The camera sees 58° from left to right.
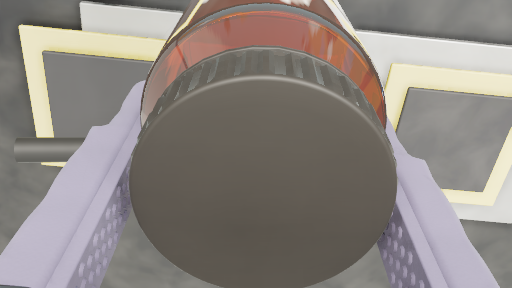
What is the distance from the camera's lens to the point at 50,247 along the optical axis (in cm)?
8.5

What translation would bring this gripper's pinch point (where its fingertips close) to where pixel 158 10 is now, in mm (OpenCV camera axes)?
(-87, -107, 239)

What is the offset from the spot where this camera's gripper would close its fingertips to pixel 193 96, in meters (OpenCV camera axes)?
(-0.013, 0.002, -0.082)

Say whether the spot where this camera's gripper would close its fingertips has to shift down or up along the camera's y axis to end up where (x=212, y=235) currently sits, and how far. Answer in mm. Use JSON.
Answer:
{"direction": "down", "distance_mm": 32}

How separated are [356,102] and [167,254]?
2.18 inches

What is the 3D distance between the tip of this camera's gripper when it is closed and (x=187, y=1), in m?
0.28

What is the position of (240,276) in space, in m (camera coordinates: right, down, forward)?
(-0.004, 0.032, 0.110)

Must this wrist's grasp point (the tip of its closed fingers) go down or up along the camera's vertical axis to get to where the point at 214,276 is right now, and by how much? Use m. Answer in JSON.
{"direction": "down", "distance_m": 0.043}

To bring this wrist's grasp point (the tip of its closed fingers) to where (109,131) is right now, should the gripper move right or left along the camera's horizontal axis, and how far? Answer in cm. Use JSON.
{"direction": "left", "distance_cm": 4.1}

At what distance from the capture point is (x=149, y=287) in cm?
59.5

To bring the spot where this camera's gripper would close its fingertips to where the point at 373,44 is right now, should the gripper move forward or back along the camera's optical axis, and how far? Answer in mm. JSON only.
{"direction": "forward", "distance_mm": 250}

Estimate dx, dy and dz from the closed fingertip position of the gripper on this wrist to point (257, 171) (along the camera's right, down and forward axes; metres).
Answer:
(-0.001, 0.017, -0.073)

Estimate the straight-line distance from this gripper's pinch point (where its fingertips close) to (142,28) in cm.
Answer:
28.3

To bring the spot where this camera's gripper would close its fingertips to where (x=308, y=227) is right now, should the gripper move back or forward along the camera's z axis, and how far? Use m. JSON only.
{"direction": "back", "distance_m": 0.066}

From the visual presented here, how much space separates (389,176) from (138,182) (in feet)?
0.17

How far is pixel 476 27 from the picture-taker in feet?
1.36

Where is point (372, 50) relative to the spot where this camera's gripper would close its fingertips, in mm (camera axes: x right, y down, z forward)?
(106, -74, 252)

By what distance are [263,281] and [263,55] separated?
5.4 cm

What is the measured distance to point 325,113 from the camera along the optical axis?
0.09m

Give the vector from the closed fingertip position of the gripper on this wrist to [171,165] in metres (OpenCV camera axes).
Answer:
(-0.018, 0.016, -0.074)
